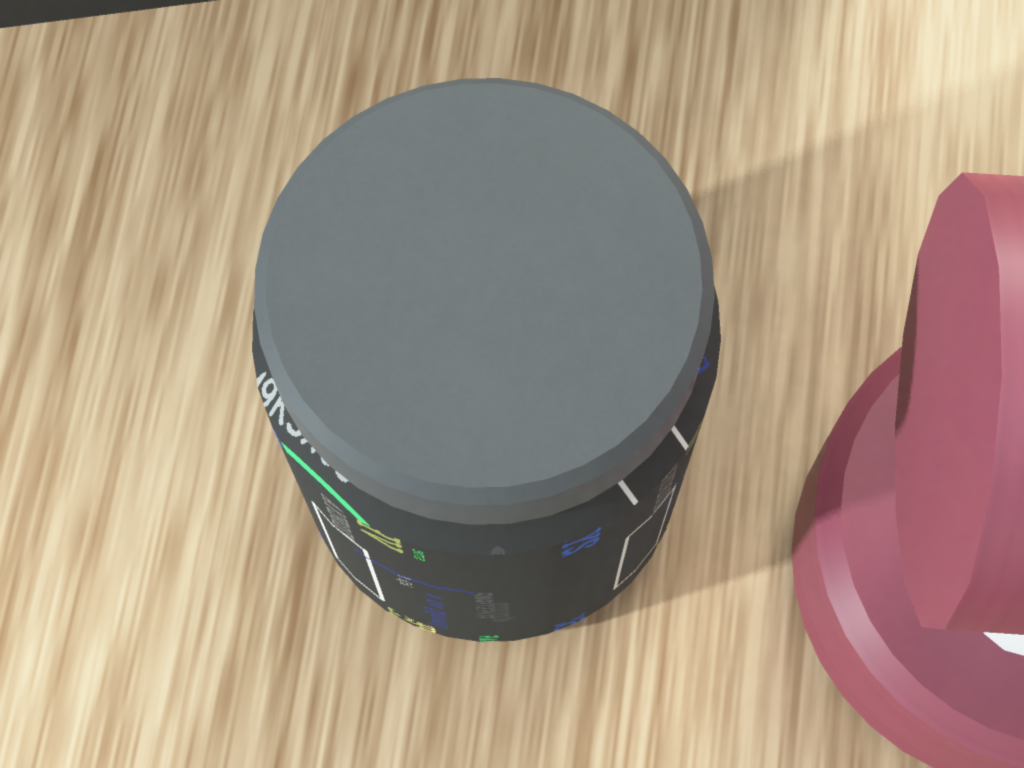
### Find the depth of the jar near 487,352. Tell me briefly.
The camera is 24.7 centimeters from the jar near 487,352.

### Find the depth of the spot at pixel 644,294. Tell me briefly.
The camera is 25.0 centimeters from the spot at pixel 644,294.

### Find the depth of the spot at pixel 728,243. Tell me briefly.
The camera is 35.8 centimeters from the spot at pixel 728,243.

### Find the depth of the spot at pixel 872,570. Tell me briefly.
The camera is 30.0 centimeters from the spot at pixel 872,570.

### Find the depth of the spot at pixel 100,334. Tell me briefly.
The camera is 35.2 centimeters from the spot at pixel 100,334.

### Find the depth of the spot at pixel 609,478. Tell me briefly.
The camera is 24.8 centimeters from the spot at pixel 609,478.

### Are the camera and the spot at pixel 348,538 separated by more than 40 centimeters? Write 1 for yes and 0 for no.
0

### I want to know how far the spot at pixel 609,478 is from the jar near 487,352. Tell me briefly.
I'd say 2.5 centimeters.

